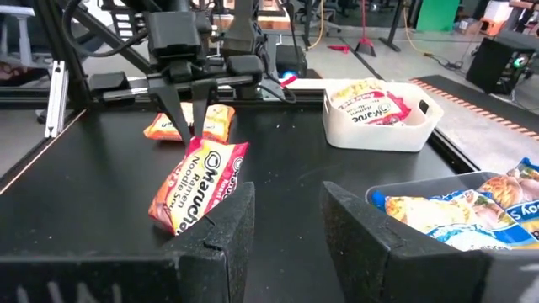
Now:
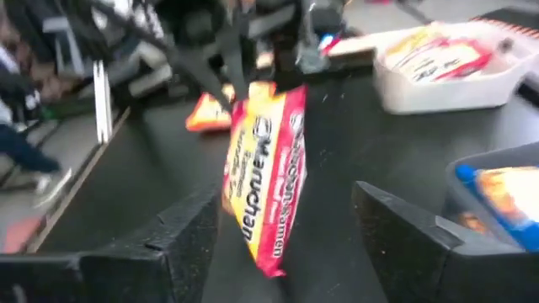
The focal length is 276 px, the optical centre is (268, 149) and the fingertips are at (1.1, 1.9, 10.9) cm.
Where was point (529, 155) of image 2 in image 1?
[427, 189]
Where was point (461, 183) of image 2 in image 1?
[375, 205]
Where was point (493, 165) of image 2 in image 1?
[397, 194]
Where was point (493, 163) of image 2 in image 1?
[398, 192]
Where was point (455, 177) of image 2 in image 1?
[371, 200]
